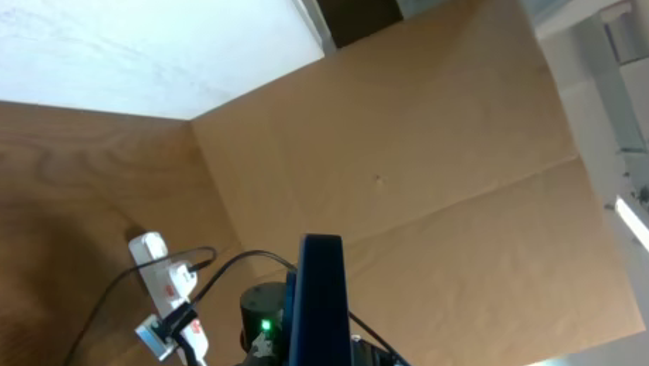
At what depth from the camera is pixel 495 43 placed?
955mm

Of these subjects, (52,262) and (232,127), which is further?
(232,127)

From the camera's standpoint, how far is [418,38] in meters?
0.97

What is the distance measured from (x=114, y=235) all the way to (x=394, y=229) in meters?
0.60

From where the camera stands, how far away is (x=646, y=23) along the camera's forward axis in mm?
2902

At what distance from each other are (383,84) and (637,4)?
9.267 feet

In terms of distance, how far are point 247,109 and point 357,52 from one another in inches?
10.79

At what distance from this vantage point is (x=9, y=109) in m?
0.54

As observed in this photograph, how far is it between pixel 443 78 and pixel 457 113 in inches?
3.14

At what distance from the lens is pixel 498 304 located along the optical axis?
40.17 inches

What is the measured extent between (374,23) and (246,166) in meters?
0.43

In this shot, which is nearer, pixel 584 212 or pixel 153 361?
pixel 153 361

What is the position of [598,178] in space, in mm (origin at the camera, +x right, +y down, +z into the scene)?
(2020, -29, 3415)

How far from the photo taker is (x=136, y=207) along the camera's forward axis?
0.73m

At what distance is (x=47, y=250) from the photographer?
0.51 metres

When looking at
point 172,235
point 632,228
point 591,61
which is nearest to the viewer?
point 172,235

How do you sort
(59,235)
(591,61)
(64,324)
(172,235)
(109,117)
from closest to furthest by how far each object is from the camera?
(64,324) < (59,235) < (109,117) < (172,235) < (591,61)

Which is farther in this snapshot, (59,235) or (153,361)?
(153,361)

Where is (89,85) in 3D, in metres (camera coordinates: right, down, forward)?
(-0.300, -0.124, 0.579)

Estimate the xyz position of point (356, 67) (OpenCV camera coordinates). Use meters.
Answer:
(0.067, -0.248, 1.000)

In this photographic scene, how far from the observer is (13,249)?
46.5 centimetres

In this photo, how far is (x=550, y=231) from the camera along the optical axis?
0.99 meters

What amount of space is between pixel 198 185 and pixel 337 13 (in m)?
0.48
